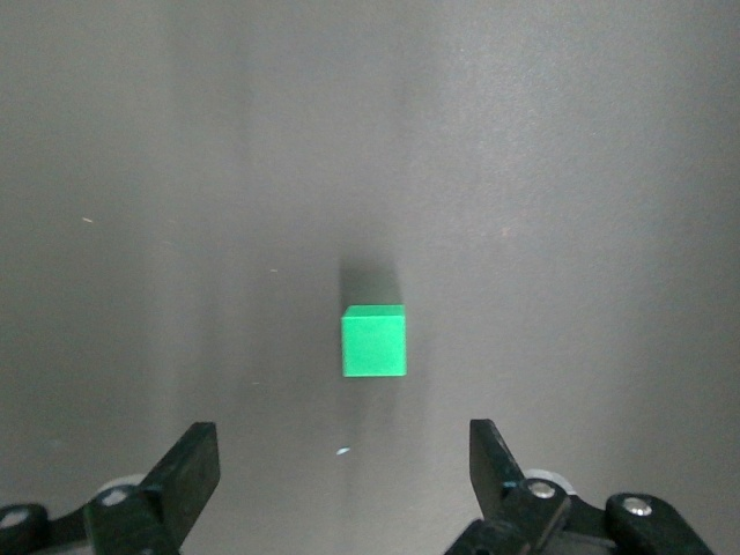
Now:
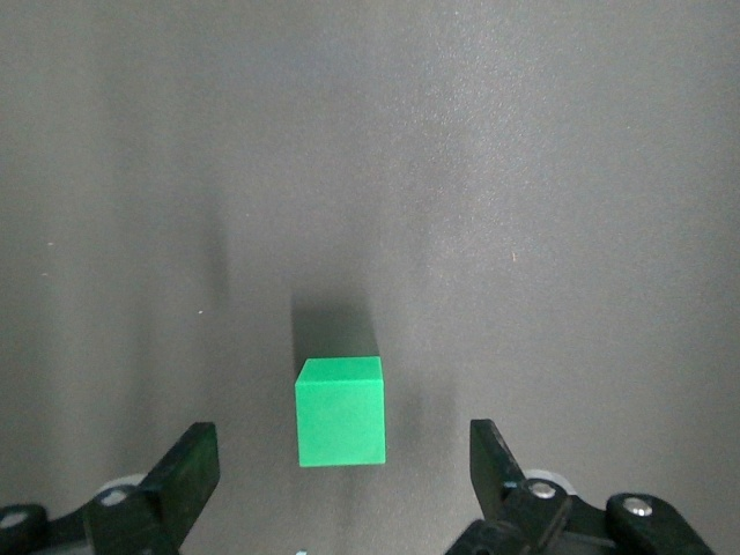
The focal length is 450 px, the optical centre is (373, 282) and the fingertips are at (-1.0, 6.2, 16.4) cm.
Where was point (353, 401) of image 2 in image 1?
[384, 331]
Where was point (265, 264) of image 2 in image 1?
[319, 236]
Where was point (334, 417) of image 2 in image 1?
[371, 342]
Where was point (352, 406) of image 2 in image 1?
[383, 334]
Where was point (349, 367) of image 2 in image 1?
[381, 309]
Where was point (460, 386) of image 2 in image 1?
[463, 329]
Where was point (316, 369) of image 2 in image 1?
[356, 310]
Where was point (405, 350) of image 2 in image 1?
[421, 301]
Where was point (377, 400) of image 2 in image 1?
[402, 332]
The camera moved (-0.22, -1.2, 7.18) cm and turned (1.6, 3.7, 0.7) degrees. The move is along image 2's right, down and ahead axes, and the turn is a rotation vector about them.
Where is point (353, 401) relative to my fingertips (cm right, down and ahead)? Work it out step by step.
In image 1: (384, 331)
Lens distortion: small
Corrected for the turn = (384, 331) rotated by (-1.6, -3.7, -0.7) degrees = (356, 344)
Parallax in y = 344 - 401 = -57 px
Pixels from centre = 344 - 282 = 62 px
Depth = (focal length * move down - pixels from centre * move ahead) / parallax = (450 * (-1.2) - 62 * 7.18) / (-57) = (-540 - 445.16) / (-57) = -985.16 / (-57) = 17.3 cm
Right of the camera = (x - centre x) * depth / focal length = (353 - 373) * 17.3 / 450 = -0.8 cm
Down from the camera = (y - centre y) * depth / focal length = (401 - 282) * 17.3 / 450 = 4.6 cm
Offset = (right, down, depth) - fingertips = (-0.8, 4.6, 17.3) - (-1.0, 6.2, 16.4) = (0.2, -1.6, 0.9) cm
Would closing now pinch that exact spot? maybe
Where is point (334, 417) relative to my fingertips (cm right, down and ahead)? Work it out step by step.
In image 1: (371, 342)
Lens distortion: small
Corrected for the turn = (371, 342) rotated by (-1.6, -3.7, -0.7) degrees = (343, 355)
Parallax in y = 355 - 417 = -62 px
Pixels from centre = 355 - 282 = 73 px
Depth = (focal length * move down - pixels from centre * move ahead) / parallax = (450 * (-1.2) - 73 * 7.18) / (-62) = (-540 - 524.14) / (-62) = -1064.14 / (-62) = 17.2 cm
Right of the camera = (x - centre x) * depth / focal length = (334 - 373) * 17.2 / 450 = -1.5 cm
Down from the camera = (y - centre y) * depth / focal length = (417 - 282) * 17.2 / 450 = 5.2 cm
Offset = (right, down, depth) - fingertips = (-1.5, 5.2, 17.2) - (-1.0, 6.2, 16.4) = (-0.5, -1.0, 0.8) cm
Would closing now pinch that exact spot? maybe
